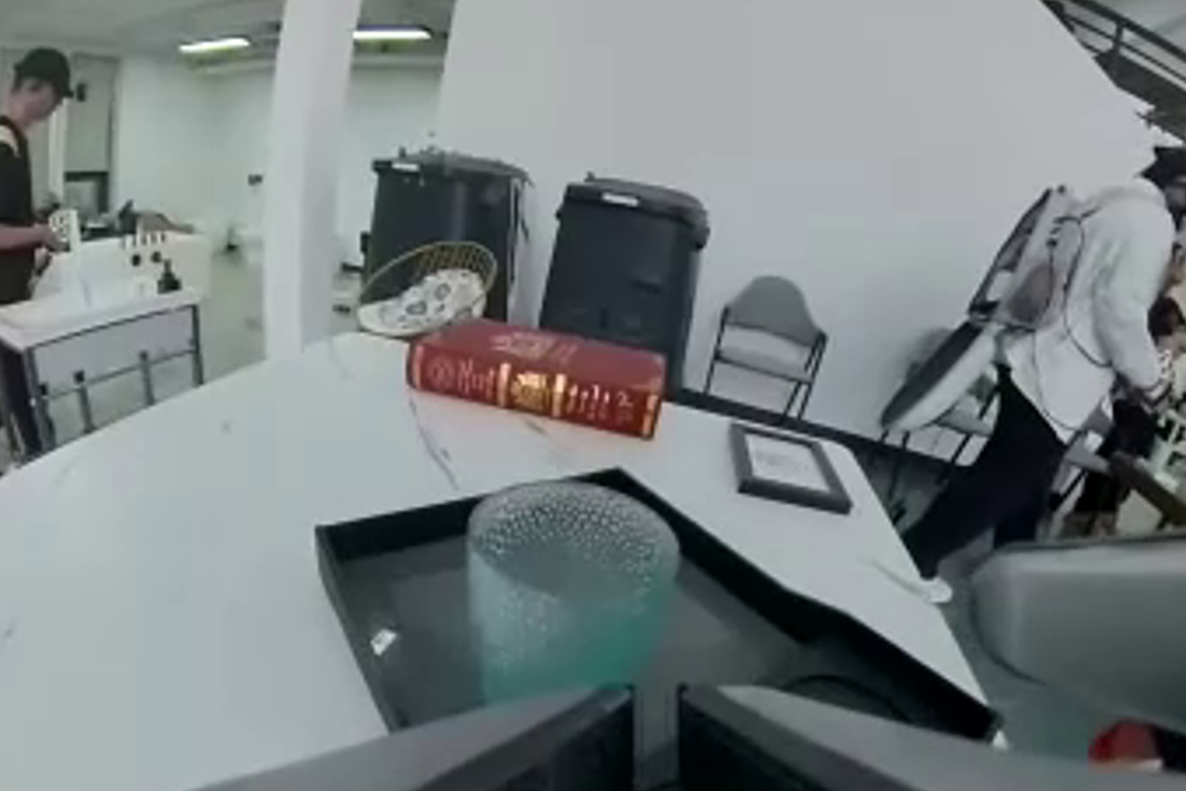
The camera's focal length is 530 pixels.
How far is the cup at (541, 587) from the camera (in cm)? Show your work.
True size ≈ 7.7 cm
Edge pixels: (466, 596), (678, 571)
Apparent size = sqrt((678 - 466)^2 + (596 - 571)^2) = 213 px
Distance = focal length * true size / apparent size = 530 * 7.7 / 213 = 19.2 cm
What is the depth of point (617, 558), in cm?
19.1
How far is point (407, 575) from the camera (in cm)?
28.0
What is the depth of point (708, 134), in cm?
230.1
